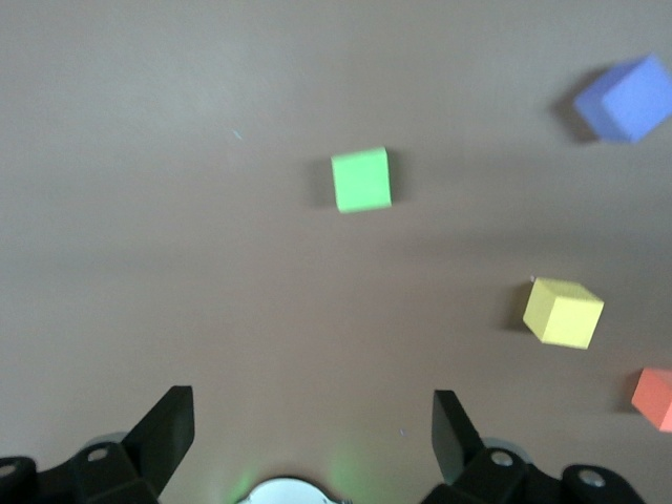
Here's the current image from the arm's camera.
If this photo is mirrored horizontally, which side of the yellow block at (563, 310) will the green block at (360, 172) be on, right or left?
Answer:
Right
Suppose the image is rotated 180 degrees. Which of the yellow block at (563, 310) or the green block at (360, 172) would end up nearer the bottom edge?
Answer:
The green block
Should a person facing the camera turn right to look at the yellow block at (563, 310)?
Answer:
No
